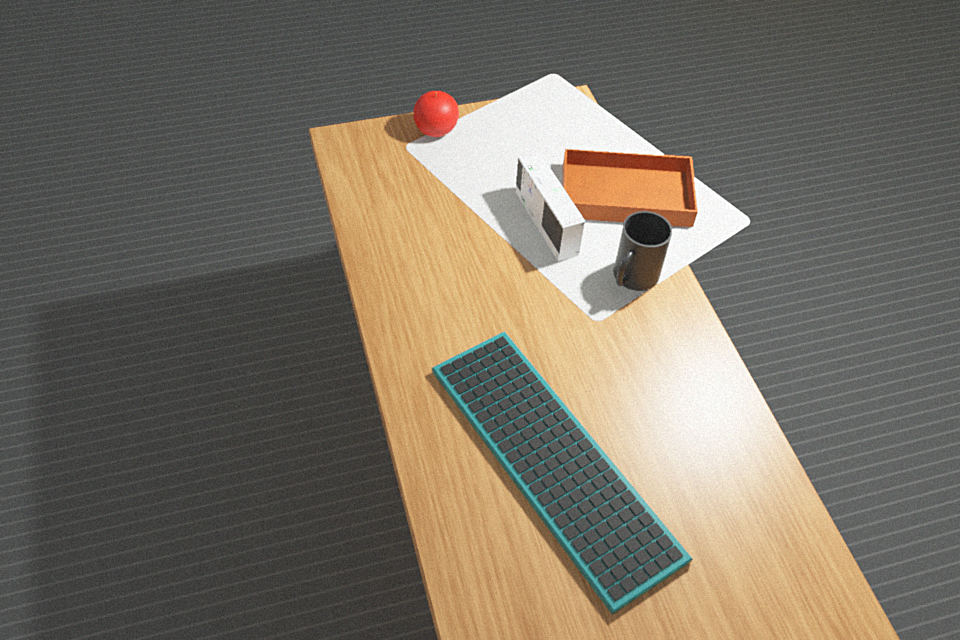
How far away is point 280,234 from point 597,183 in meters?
1.056

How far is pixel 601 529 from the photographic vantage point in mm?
1188

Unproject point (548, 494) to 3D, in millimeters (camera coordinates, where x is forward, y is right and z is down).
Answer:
(1217, 91, 233)

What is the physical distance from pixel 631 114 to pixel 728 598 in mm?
1850

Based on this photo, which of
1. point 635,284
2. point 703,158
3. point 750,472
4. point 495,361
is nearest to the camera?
point 750,472

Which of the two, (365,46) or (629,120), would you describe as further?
(365,46)

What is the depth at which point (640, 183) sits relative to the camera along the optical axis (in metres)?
1.617

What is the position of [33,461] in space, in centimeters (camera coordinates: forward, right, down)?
(194.6, -95.2, 30.2)

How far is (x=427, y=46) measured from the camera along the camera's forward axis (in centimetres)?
290.4

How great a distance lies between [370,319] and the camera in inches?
55.63

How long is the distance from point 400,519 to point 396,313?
24.86 inches

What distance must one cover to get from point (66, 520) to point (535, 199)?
117.1 cm

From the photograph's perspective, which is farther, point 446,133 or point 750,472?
point 446,133

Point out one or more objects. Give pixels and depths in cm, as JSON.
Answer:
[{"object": "box", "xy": [549, 206], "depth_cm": 146.5}, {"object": "keyboard", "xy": [562, 472], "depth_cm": 123.8}]

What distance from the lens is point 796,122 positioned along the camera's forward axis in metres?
2.726

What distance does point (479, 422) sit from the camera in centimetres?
128.7

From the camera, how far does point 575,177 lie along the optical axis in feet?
5.319

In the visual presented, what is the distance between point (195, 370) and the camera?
2.104 meters
